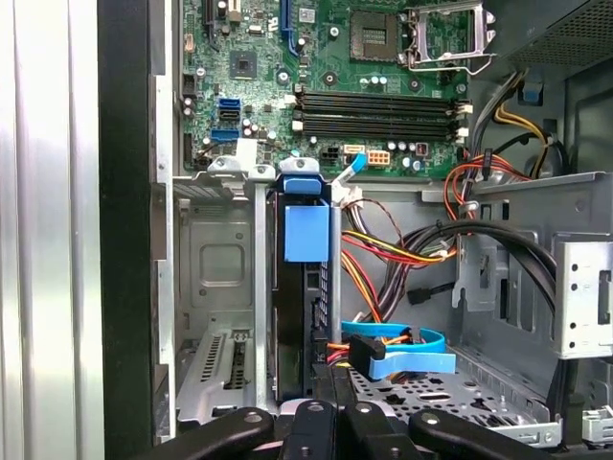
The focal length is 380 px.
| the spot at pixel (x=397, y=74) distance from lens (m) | 0.329 |
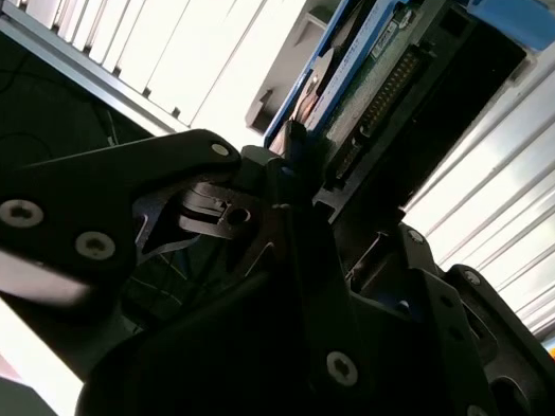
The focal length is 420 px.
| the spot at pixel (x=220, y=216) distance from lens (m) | 0.113 |
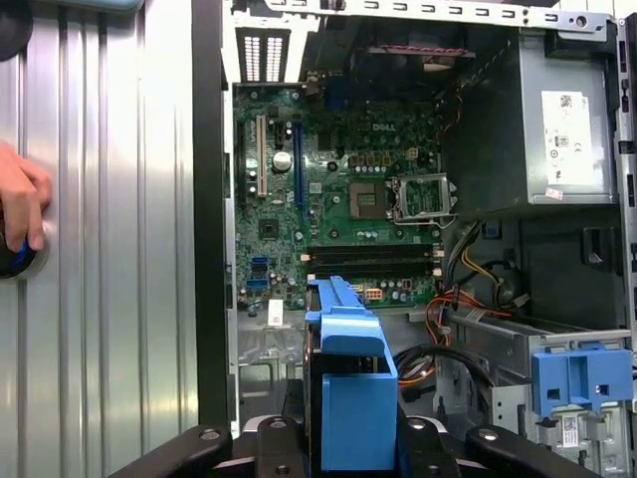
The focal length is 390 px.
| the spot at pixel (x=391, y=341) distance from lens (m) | 0.454 |
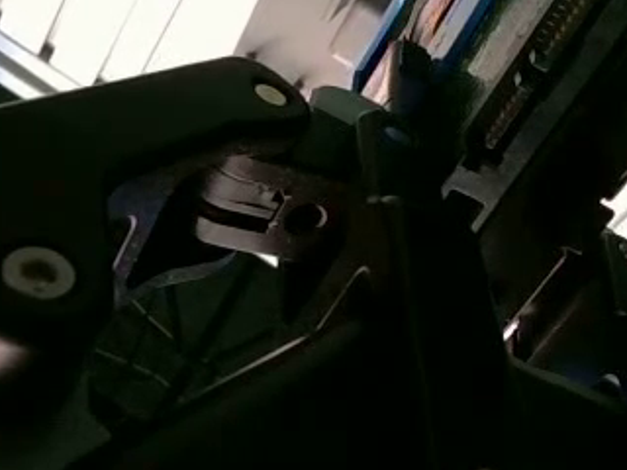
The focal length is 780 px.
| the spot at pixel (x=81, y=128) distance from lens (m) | 0.092 |
